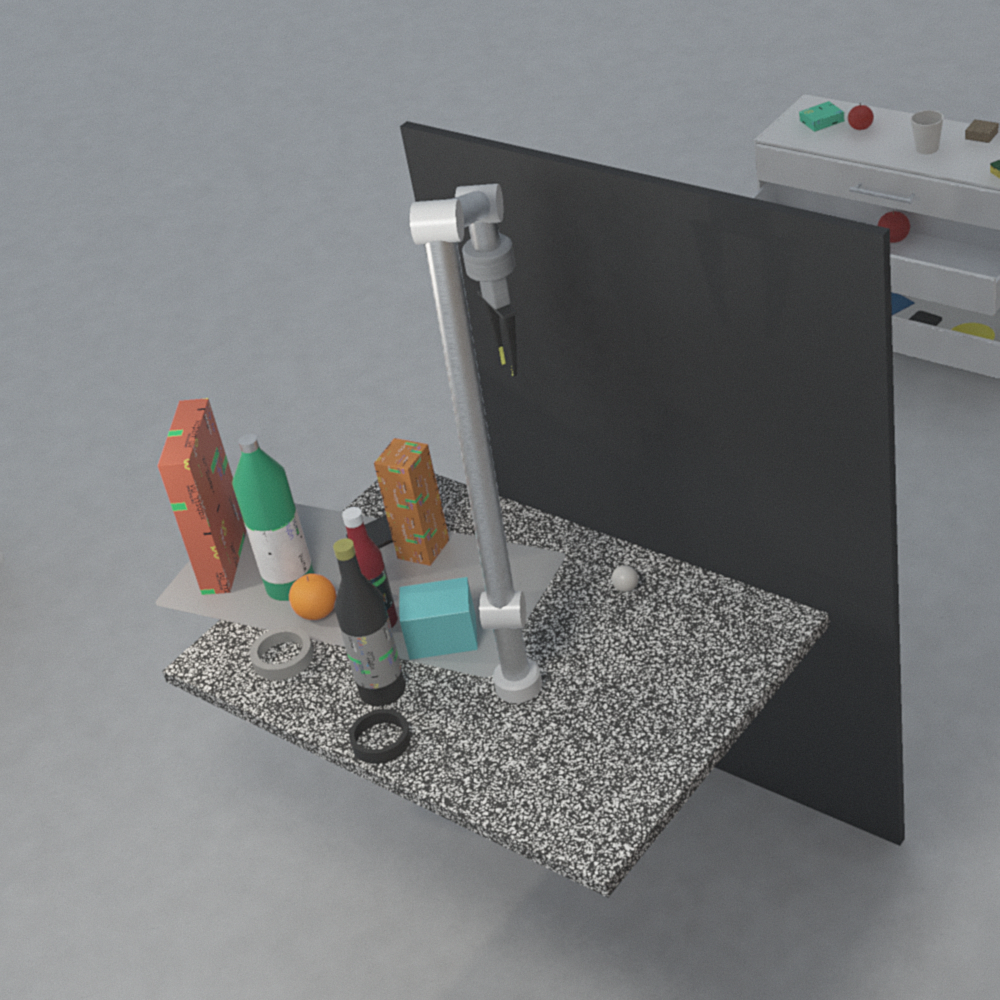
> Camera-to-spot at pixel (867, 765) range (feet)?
11.0 ft
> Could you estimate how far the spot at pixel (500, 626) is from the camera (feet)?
9.0 ft
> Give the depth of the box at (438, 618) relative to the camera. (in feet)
9.5 ft
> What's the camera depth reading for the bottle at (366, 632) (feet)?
9.1 ft
